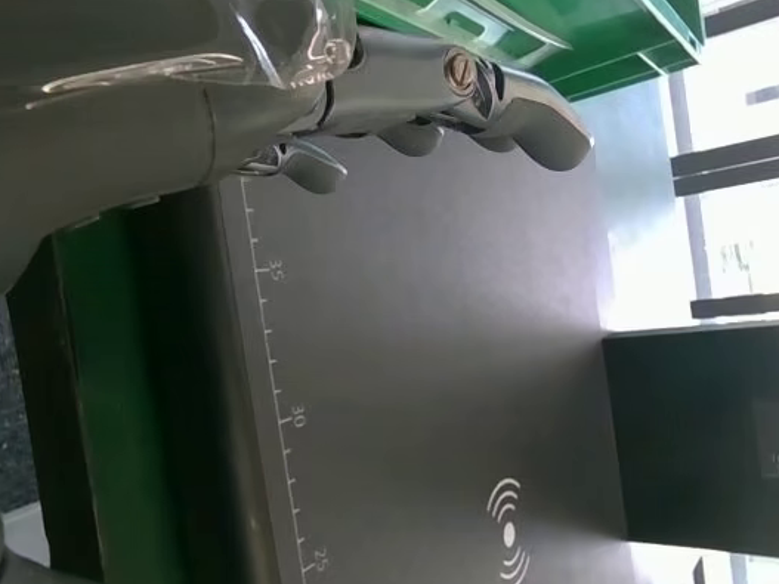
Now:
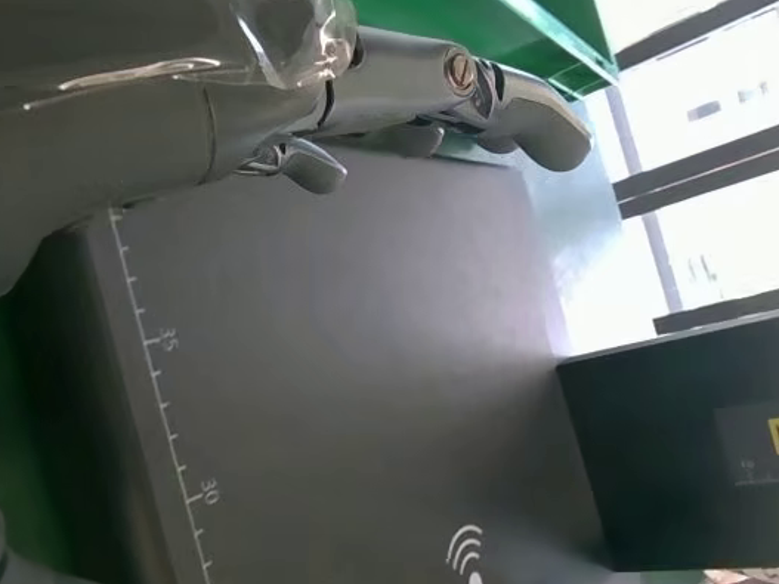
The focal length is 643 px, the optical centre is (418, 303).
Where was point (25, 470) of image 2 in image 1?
[138, 376]
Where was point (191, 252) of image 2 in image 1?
[301, 190]
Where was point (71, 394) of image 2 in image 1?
[188, 312]
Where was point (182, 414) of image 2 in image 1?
[282, 343]
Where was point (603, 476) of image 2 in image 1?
[632, 450]
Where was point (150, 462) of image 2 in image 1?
[253, 383]
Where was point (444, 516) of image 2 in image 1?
[489, 468]
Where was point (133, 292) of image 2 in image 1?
[251, 223]
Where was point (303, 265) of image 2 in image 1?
[393, 214]
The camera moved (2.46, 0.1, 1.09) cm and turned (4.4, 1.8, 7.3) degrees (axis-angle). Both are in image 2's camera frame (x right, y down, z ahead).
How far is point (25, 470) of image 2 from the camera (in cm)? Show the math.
In image 1: (138, 376)
Lens distortion: small
With the camera's turn undone = (138, 376) rotated by (-4.4, -1.8, -7.3) degrees = (125, 465)
Parallax in x = 125 − 25 = 100 px
Pixels from centre = 125 − 418 = -293 px
Depth = (focal length × move right − pixels from centre × move ahead) ÷ parallax = (643 × 2.46 − (-293) × 1.09) ÷ 100 = (1581.78 − (-319.37)) ÷ 100 = 1901.15 ÷ 100 = 19.0 cm
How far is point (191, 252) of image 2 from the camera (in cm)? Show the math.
In image 1: (301, 190)
Lens distortion: small
With the camera's turn undone = (301, 190) rotated by (-4.4, -1.8, -7.3) degrees = (271, 257)
Parallax in x = 271 − 191 = 80 px
Pixels from centre = 271 − 418 = -147 px
Depth = (focal length × move right − pixels from centre × move ahead) ÷ parallax = (643 × 2.46 − (-147) × 1.09) ÷ 80 = (1581.78 − (-160.23)) ÷ 80 = 1742.01 ÷ 80 = 21.8 cm
